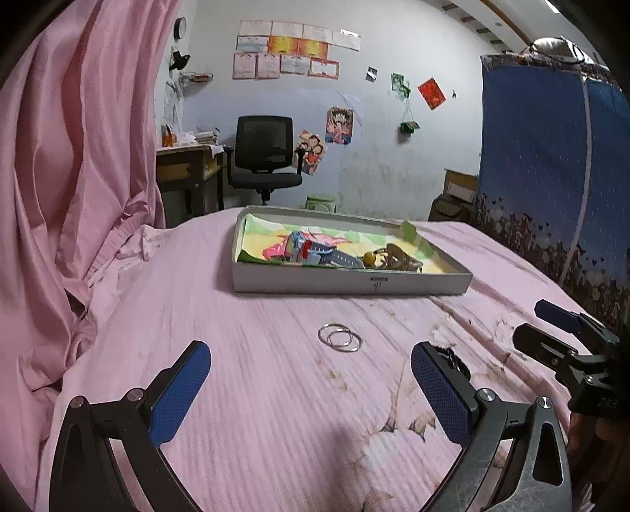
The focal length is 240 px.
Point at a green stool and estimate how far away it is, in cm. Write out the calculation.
Position in the image: (320, 201)
Opposite edges: (306, 200), (335, 204)
Size in pixels = √((335 − 306)² + (204 − 200)²) = 29 px
Actual size ≈ 23.9 cm
Distance = focal length × actual size ÷ size in pixels = 240 × 23.9 ÷ 29 = 197.8 cm
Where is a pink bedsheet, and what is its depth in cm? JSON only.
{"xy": [291, 423], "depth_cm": 11.9}
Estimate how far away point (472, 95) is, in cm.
189.6
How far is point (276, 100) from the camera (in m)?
1.628
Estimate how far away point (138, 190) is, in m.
0.681
